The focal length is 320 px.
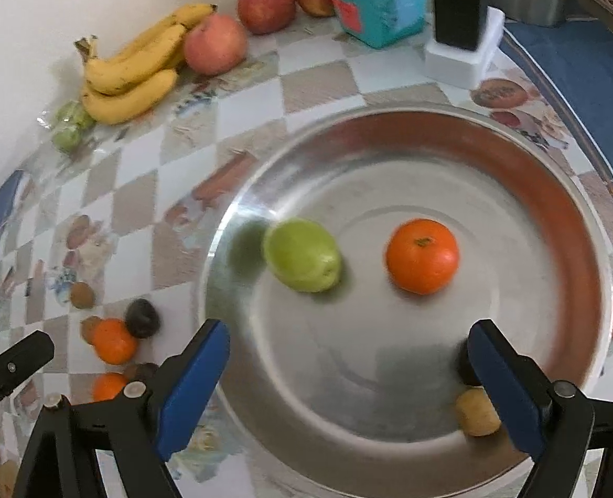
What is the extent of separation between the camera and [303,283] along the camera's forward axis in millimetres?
173

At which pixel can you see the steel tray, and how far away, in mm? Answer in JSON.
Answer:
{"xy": [547, 168], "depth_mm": 143}

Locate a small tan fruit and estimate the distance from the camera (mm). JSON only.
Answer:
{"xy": [477, 412], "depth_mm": 125}

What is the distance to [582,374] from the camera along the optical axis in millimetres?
104

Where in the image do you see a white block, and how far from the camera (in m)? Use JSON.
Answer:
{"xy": [453, 64], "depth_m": 0.205}

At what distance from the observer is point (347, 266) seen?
19.5 centimetres

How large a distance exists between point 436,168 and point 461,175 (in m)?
0.02

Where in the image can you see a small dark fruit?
[464,365]

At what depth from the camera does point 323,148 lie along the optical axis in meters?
0.20

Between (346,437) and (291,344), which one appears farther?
(291,344)

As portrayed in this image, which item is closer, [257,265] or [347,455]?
[347,455]

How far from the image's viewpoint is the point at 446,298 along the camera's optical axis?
0.556 ft

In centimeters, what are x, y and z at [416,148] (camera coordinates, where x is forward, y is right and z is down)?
(19.7, 7.2, -6.7)

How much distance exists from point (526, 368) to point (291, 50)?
344 millimetres

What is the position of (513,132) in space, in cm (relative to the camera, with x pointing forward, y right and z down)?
(15.7, 12.4, -7.1)

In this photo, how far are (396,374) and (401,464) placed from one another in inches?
2.05

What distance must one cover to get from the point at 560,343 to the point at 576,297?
0.088ft

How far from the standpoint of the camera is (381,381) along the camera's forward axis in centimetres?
16.5

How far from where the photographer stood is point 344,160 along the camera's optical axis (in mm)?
210

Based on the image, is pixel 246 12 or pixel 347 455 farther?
pixel 246 12

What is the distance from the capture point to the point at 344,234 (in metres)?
0.20
